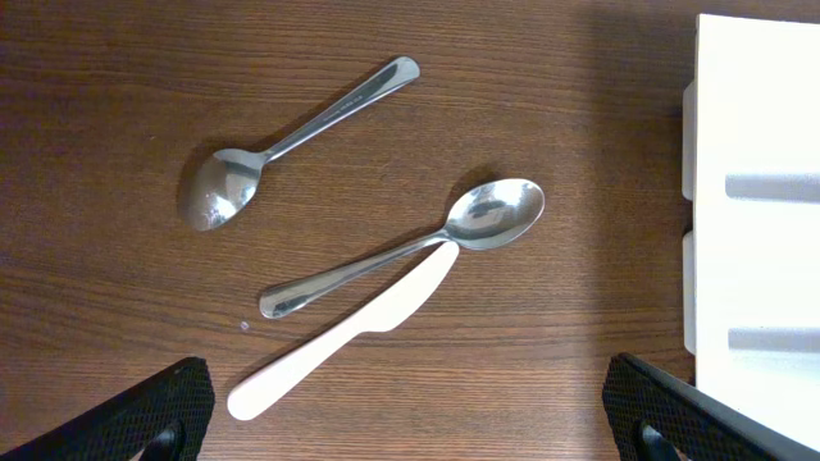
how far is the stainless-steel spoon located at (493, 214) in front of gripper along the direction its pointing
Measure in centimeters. 18.4 cm
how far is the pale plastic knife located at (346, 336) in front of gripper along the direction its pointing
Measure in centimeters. 14.0 cm
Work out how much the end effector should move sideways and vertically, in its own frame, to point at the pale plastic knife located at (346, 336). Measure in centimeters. left: 4.1 cm, down: 10.6 cm
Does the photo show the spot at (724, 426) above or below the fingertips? below
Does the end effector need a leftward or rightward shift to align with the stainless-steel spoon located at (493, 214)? right
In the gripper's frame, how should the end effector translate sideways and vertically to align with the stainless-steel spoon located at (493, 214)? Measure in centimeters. right: 5.5 cm, down: 4.0 cm
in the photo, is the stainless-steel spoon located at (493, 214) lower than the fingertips no
